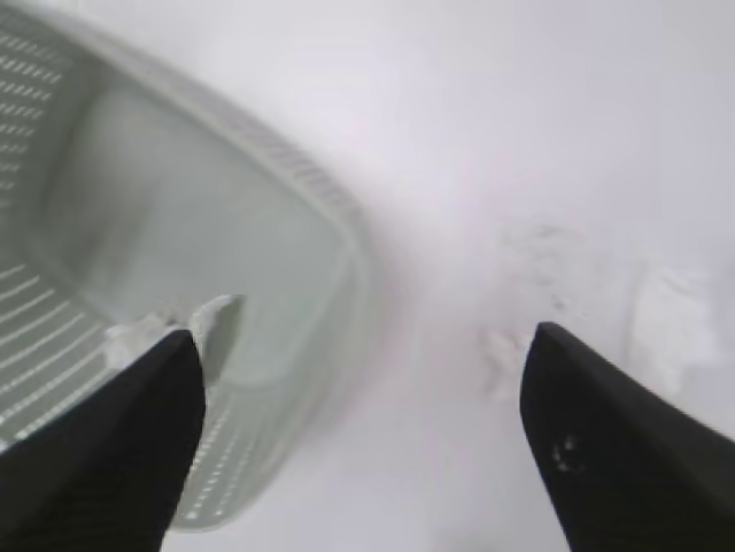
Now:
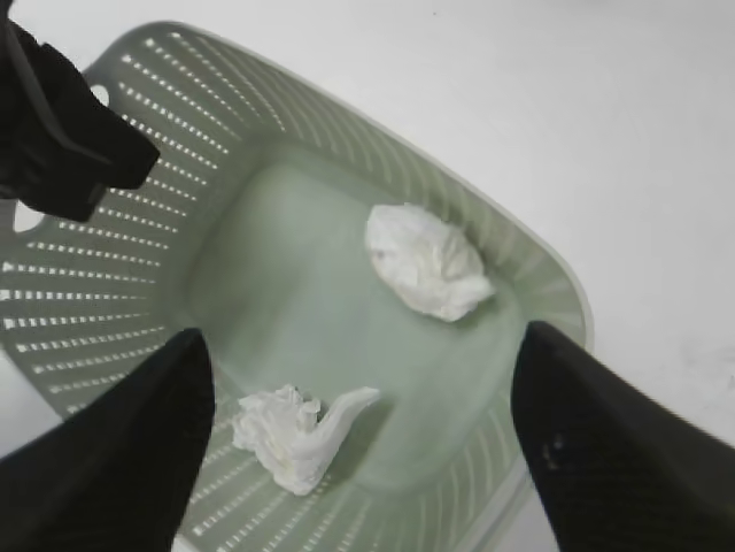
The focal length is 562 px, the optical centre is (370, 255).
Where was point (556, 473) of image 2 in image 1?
on the gripper
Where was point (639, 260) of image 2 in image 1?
[495, 182]
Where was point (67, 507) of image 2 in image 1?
on the gripper
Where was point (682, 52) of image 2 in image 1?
out of view
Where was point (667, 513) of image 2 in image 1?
on the gripper
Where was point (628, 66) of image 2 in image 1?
out of view
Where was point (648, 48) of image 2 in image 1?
out of view
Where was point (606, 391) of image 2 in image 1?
on the gripper
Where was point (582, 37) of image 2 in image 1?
out of view
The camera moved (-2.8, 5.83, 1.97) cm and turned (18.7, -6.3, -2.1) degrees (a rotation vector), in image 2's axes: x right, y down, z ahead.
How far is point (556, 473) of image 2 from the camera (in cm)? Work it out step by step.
Match in image 1: it moves with the camera, so can't triangulate
Depth ~ 10.0 cm
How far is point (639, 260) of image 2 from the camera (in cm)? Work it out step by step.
Match in image 1: (495, 182)
Lens distortion: small
Corrected for the turn = (495, 182) rotated by (-18.7, 6.3, 2.1) degrees = (564, 374)
Disparity in y = 374 - 260 = 114 px
Pixels from centre = 374 - 255 = 119 px
Depth = (focal length * move down - pixels from centre * move ahead) / disparity = (562 * 5.83 - 119 * 1.97) / 114 = (3276.46 - 234.43) / 114 = 3042.03 / 114 = 26.7 cm
